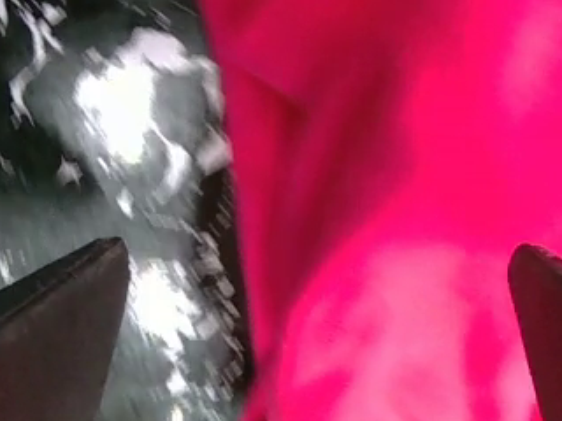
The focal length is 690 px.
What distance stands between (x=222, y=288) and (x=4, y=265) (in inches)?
2.28

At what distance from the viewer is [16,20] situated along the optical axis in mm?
129

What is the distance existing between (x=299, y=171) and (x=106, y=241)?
0.140 ft

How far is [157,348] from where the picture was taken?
0.199 meters

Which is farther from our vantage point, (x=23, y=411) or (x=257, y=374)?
(x=257, y=374)

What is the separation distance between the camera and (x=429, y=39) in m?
0.131

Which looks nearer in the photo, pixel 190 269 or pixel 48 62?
pixel 48 62

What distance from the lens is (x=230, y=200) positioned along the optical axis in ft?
0.576

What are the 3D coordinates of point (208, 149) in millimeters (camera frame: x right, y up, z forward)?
(-17, 15, 164)

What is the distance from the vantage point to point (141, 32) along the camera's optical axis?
13.9 centimetres

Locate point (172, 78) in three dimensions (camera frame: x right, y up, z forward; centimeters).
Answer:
(-2.3, 2.9, 14.9)

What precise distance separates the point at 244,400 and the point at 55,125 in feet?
0.402

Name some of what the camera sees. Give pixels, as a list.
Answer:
- shirt (501,95)

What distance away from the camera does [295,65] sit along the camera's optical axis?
5.50 inches

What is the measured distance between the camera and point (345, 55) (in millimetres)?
136

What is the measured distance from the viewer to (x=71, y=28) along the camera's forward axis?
0.134 m

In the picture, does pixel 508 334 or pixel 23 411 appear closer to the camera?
pixel 23 411

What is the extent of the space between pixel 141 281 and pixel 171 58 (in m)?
0.063
